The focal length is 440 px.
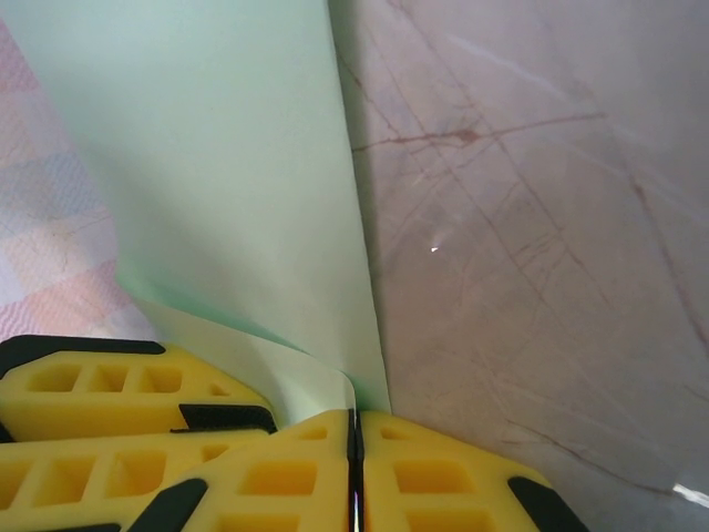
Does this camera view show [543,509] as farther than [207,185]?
No

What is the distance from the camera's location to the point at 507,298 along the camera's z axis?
59 millimetres

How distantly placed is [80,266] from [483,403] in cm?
15.8

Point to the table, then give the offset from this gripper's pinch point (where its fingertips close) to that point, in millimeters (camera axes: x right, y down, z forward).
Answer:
(532, 222), offset (20, -40, -41)

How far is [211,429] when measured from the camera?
0.100 metres

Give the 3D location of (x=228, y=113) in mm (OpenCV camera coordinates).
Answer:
(-20, -25, 72)

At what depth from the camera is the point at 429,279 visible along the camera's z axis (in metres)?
0.065

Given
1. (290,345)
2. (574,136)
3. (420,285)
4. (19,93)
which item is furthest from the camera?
(19,93)

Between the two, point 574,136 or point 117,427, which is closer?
point 574,136

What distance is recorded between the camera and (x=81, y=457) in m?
0.085

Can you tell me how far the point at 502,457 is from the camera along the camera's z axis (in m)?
0.072

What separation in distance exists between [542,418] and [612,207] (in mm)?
34

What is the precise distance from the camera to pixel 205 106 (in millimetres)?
74

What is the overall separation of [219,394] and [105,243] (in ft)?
0.217

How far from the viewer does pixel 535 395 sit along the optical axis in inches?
2.47

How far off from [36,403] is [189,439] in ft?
0.117

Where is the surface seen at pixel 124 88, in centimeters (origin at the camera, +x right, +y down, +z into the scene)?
(-4.5, -3.6, 8.6)

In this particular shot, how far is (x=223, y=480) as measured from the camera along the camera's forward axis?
0.062 metres
